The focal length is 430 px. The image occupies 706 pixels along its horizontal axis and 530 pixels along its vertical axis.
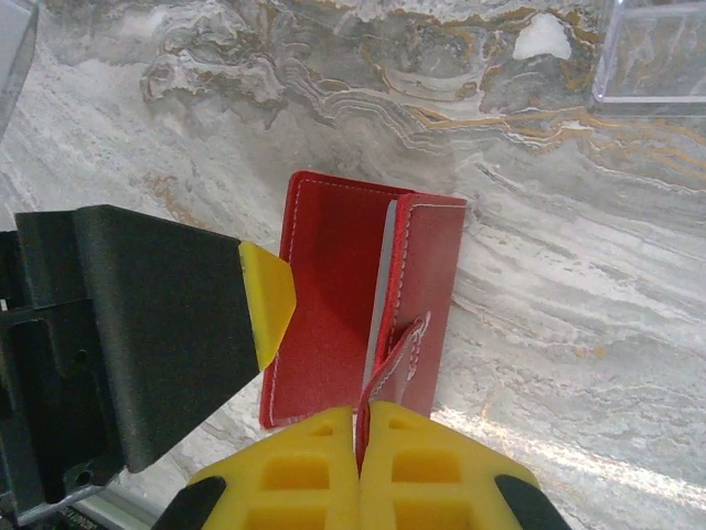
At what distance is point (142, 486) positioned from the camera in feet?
0.969

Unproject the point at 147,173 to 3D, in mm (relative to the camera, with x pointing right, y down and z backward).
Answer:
(-129, -57, -267)

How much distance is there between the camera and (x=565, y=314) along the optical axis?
0.177 metres

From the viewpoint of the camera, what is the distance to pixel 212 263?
10.6cm

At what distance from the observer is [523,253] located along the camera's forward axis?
182mm

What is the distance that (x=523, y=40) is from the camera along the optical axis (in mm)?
174

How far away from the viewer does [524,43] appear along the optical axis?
0.569 ft

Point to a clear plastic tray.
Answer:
(651, 55)

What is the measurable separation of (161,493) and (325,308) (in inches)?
8.46

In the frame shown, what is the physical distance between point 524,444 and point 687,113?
5.72 inches

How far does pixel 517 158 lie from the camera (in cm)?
17.9

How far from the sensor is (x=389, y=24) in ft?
0.642

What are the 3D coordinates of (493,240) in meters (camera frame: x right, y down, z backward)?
(0.060, -0.011, -0.186)

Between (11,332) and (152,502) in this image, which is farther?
(152,502)

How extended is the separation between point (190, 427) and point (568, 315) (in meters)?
0.149

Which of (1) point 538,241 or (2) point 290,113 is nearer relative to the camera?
(1) point 538,241

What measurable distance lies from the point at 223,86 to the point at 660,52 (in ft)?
0.664

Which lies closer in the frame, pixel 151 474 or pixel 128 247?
pixel 128 247
